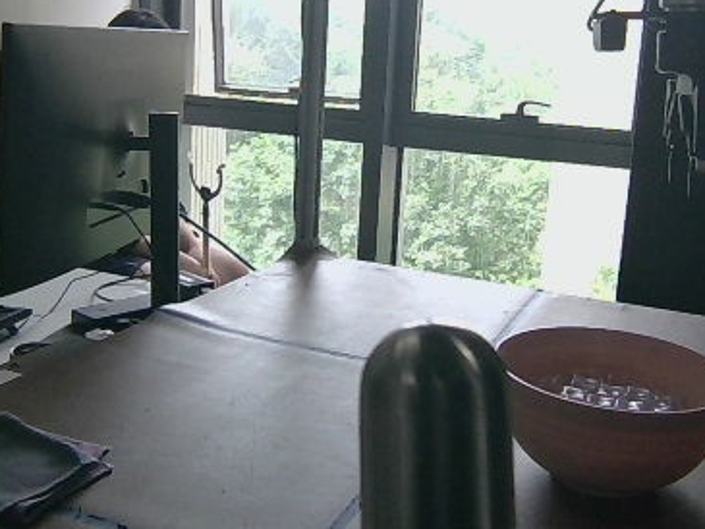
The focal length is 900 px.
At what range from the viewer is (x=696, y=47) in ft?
2.608

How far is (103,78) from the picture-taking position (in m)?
1.227

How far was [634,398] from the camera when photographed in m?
0.781

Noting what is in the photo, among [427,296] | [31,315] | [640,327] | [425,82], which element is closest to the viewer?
[640,327]

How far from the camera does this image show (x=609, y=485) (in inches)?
27.63

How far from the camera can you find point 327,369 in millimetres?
985

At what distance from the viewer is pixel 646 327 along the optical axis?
1.194 metres

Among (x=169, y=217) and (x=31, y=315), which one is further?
(x=31, y=315)

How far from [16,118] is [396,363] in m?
1.015

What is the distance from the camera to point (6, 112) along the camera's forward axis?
3.384 ft

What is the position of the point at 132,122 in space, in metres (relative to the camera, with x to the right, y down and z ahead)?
(-0.326, -0.211, 1.328)

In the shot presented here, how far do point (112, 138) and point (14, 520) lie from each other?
2.358ft

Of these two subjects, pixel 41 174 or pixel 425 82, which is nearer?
pixel 41 174

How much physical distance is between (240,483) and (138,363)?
28.5 cm

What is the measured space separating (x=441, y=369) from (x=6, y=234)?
3.378ft

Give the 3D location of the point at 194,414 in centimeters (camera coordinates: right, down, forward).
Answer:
(-14.8, 14.0, 86.1)

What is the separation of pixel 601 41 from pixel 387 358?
0.753 m

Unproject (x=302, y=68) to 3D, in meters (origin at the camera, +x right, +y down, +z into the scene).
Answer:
(-0.080, -0.311, 1.406)

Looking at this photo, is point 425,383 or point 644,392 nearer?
point 425,383

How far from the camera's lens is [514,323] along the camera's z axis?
1173 mm

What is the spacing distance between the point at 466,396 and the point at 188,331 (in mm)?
989

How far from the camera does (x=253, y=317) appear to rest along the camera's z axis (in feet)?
3.770

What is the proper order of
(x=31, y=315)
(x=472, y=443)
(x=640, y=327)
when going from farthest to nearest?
(x=31, y=315)
(x=640, y=327)
(x=472, y=443)
